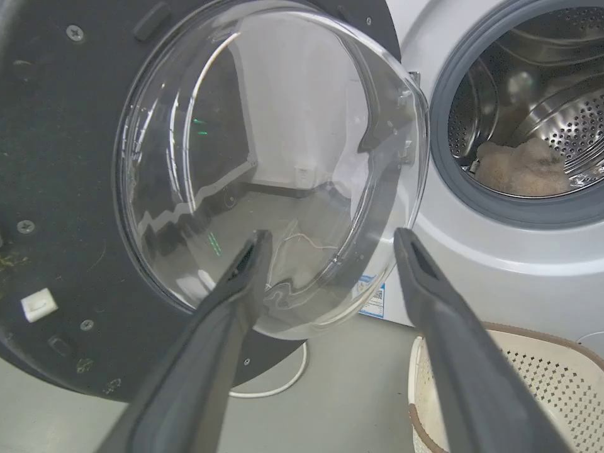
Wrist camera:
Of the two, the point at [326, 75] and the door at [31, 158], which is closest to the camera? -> door at [31, 158]
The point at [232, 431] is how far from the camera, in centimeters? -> 57.5
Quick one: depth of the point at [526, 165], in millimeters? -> 551
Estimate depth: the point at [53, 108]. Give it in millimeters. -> 174
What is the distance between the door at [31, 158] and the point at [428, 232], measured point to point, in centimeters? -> 51.8
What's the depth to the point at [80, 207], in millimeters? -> 198
